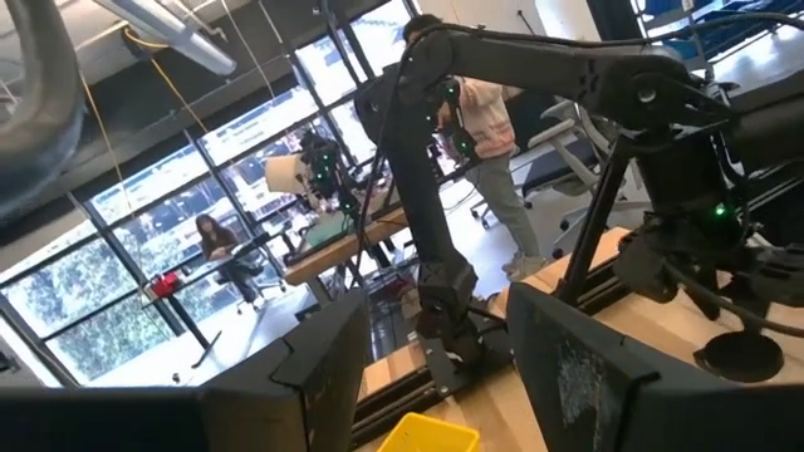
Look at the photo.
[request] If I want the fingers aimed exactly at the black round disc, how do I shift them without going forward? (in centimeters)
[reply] The offset is 23.7 centimeters right and 13.2 centimeters down.
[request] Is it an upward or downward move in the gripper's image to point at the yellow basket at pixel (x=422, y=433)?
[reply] The gripper should go down.
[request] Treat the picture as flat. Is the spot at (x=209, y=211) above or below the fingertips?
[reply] The spot at (x=209, y=211) appears above the fingertips in the picture.
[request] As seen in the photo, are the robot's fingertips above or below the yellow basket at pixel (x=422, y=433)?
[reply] In the photo, the robot's fingertips are above the yellow basket at pixel (x=422, y=433).
